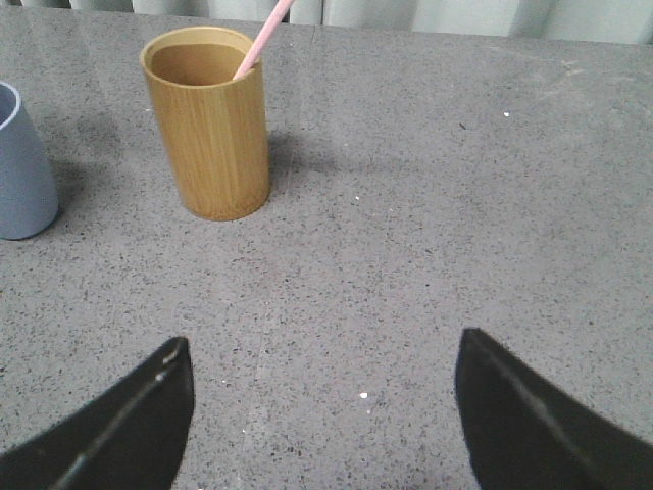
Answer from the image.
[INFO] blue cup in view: Y
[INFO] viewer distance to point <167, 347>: 10.5 centimeters
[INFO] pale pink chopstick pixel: <263, 35>
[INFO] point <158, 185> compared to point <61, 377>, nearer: Point <61, 377>
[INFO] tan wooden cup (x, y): <209, 127>
